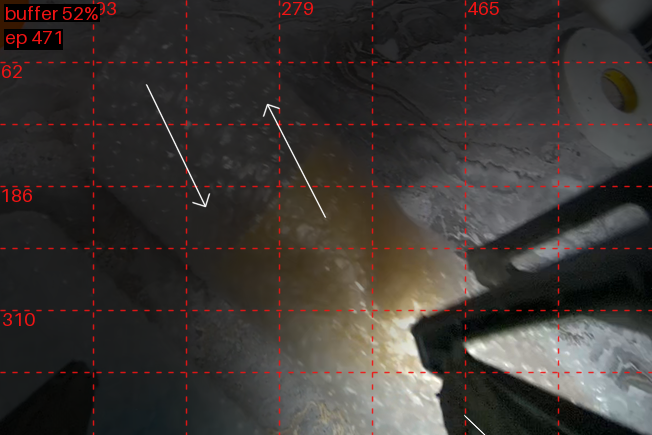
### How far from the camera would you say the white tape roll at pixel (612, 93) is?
Roughly 35.2 centimeters.

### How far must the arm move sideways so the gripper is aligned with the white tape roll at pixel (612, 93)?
Right 32.8 centimeters.

